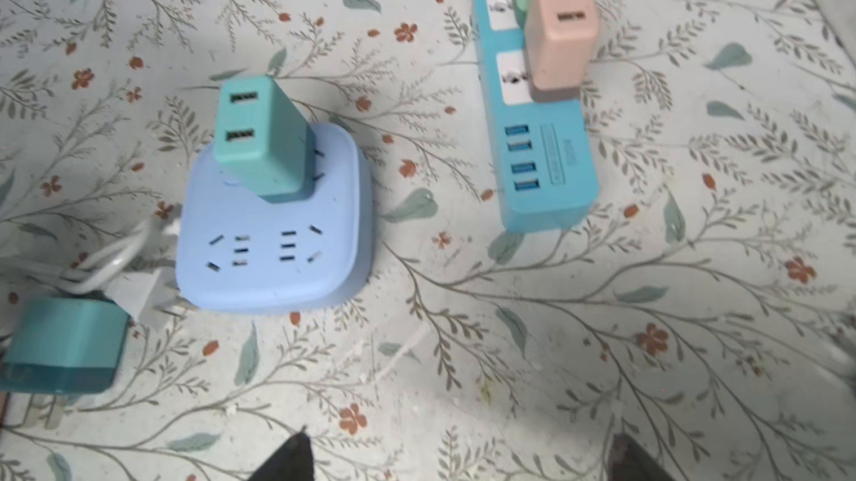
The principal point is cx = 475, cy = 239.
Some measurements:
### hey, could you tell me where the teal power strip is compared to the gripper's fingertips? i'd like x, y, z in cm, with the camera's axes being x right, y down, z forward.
(4.7, -7.5, 10.3)

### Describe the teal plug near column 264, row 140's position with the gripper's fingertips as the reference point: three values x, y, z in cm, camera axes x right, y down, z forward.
(-8.3, -8.9, 6.8)

